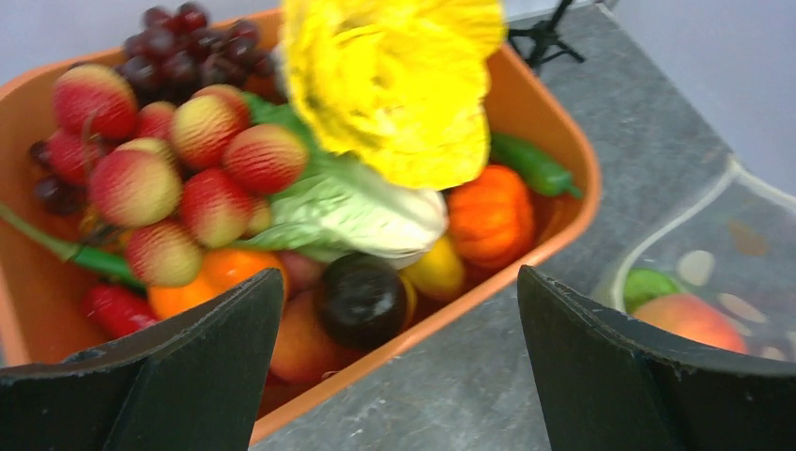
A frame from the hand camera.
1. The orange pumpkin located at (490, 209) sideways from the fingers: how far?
right 66 mm
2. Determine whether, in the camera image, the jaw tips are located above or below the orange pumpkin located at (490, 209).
below
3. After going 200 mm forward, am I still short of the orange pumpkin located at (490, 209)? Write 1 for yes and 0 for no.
0
